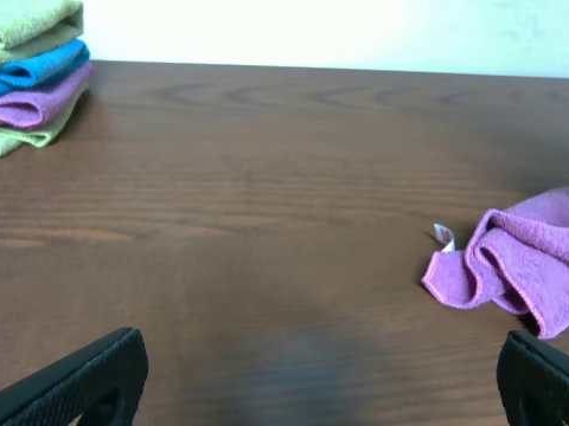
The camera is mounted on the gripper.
> Identify whether the cloth at [557, 253] is left or right of the gripper in the image.
Right.
> How far ahead of your fingertips is the cloth at [557, 253], counting only the way the gripper faces? Say it as you would aloud.
Nineteen centimetres.
